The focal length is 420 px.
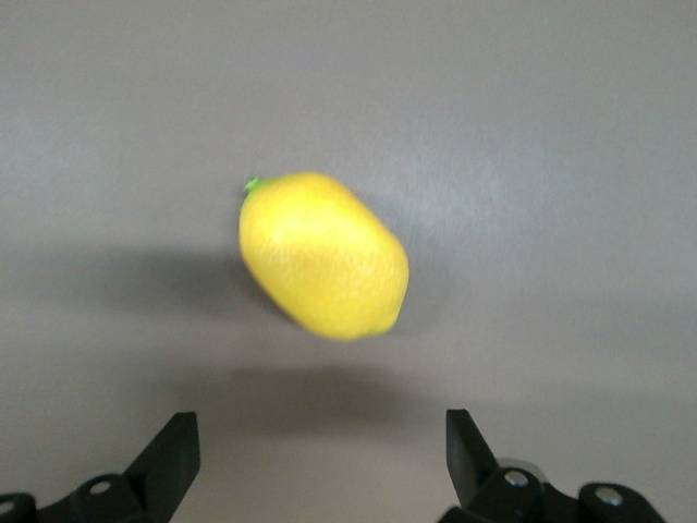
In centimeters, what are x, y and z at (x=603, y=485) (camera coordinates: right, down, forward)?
(6.0, 5.3, 10.0)

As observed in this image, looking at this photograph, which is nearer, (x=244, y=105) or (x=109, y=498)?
(x=109, y=498)

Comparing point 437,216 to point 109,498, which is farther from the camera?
point 437,216

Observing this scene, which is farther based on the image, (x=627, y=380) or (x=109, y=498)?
(x=627, y=380)

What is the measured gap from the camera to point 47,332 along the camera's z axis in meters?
0.219

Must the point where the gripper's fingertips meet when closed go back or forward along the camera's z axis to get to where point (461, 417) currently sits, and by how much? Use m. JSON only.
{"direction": "back", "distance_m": 0.023}

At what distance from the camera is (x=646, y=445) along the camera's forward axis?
23.0 centimetres

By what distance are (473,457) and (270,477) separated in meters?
0.148

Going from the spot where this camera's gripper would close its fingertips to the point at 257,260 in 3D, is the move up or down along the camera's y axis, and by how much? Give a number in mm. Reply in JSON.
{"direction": "up", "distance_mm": 61}

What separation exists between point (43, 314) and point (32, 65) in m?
0.127

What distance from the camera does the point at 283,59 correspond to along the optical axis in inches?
8.42

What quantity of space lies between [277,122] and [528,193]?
136 mm

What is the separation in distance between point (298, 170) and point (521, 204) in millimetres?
118

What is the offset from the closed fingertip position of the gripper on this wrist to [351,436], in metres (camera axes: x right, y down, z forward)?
(0.011, 0.033, 0.063)

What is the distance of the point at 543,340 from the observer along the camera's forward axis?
226 millimetres

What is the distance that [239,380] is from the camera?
223 millimetres

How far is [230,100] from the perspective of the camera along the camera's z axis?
21.5 cm

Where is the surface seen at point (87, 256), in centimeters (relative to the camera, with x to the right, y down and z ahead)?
(-13.7, -0.3, 21.8)

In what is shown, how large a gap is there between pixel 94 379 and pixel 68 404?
0.020m

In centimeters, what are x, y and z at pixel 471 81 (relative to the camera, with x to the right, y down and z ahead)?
(6.2, -9.4, 21.7)

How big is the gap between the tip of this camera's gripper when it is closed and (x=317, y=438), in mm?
72

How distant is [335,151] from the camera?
0.713 ft

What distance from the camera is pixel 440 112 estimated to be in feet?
0.713

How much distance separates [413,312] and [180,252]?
126 millimetres

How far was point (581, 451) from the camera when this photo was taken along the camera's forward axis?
0.230 m
